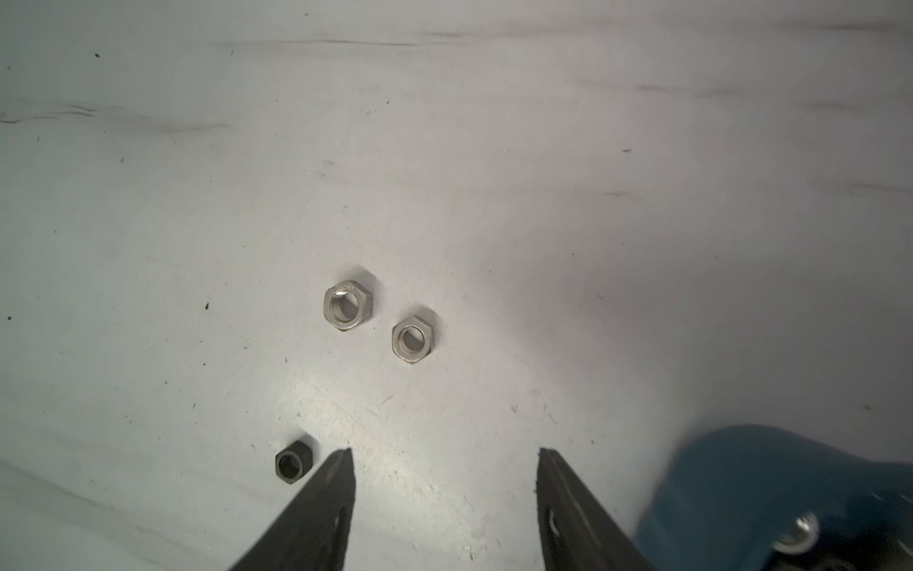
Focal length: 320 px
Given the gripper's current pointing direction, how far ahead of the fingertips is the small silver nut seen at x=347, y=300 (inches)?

about 3.7 in

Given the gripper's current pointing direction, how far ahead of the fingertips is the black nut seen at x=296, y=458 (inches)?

about 2.2 in

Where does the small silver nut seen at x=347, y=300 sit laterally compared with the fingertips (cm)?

left 5.9 cm

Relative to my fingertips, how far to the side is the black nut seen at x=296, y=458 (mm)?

left 85 mm

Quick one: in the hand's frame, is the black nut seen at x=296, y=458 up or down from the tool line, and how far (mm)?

down 71 mm

